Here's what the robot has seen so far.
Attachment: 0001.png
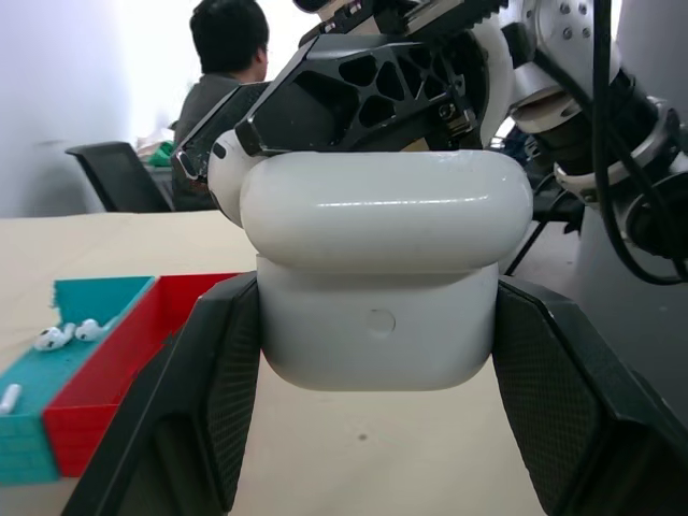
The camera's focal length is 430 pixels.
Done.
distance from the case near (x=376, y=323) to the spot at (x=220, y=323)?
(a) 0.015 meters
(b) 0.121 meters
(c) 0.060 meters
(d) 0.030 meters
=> d
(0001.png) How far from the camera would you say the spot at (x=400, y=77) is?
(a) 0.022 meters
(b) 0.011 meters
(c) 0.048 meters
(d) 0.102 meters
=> d
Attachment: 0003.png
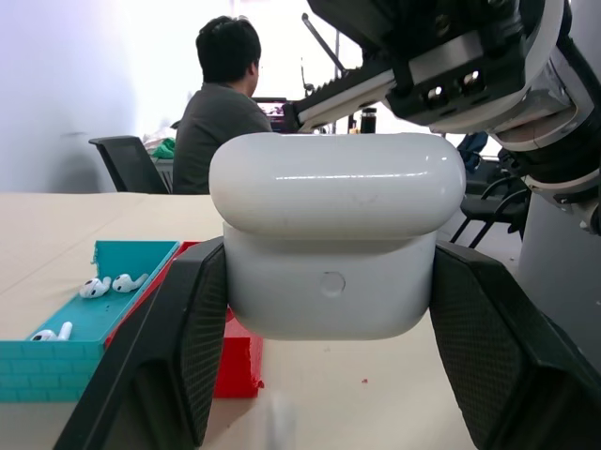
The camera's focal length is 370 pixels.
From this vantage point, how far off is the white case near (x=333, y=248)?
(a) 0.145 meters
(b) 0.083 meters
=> b
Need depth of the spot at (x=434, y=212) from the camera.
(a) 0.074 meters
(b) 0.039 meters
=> a
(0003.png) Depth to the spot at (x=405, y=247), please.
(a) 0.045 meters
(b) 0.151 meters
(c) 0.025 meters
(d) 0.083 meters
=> d
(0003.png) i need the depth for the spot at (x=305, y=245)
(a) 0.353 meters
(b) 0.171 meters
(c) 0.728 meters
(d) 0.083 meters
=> d
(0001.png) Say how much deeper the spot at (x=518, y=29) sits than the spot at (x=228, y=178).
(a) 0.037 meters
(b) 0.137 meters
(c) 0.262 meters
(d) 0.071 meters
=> d
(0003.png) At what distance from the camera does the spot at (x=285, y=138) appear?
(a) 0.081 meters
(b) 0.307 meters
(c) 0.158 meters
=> a
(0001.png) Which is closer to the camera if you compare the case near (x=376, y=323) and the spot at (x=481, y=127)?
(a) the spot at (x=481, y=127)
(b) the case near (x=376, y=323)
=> b
